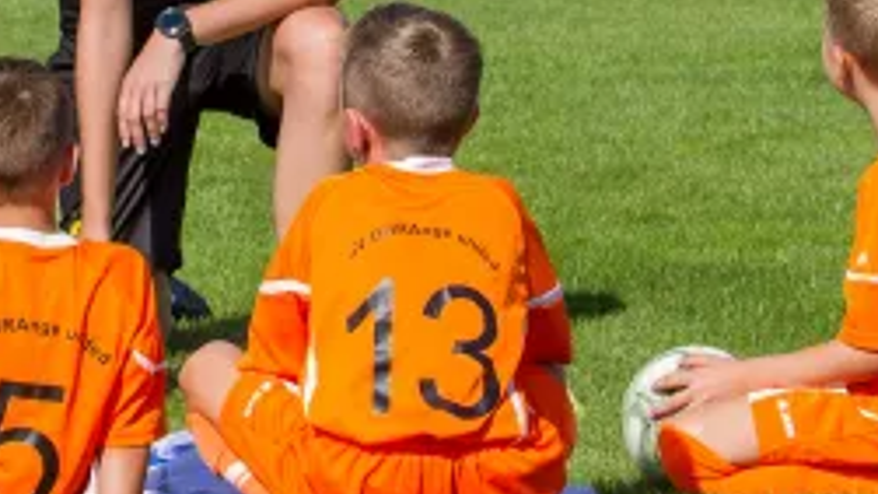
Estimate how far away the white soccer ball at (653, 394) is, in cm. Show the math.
Endpoints: (712, 345), (634, 475)
Real size: about 29.2 cm
Size in the image = sqrt((712 - 634)^2 + (475 - 345)^2) = 152 px
Focal length: about 3650 px
Distance = focal length * real size / size in the image = 3650 * 29.2 / 152 = 701.2 cm
